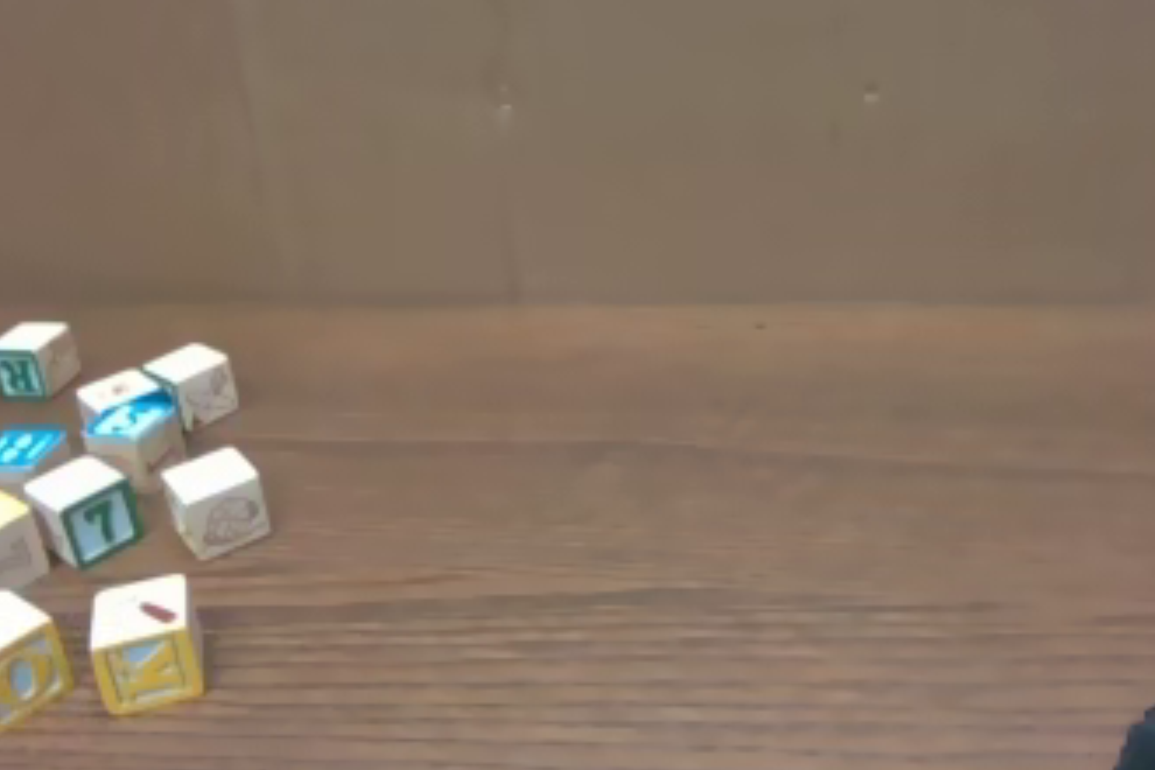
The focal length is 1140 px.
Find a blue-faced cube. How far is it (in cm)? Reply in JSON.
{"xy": [82, 502], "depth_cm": 43.9}
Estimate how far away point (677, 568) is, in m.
0.418
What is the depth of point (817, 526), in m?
0.434
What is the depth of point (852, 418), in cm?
50.7
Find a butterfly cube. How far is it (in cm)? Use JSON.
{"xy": [215, 491], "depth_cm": 44.1}
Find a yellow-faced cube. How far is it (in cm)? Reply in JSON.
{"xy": [145, 614], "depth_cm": 37.0}
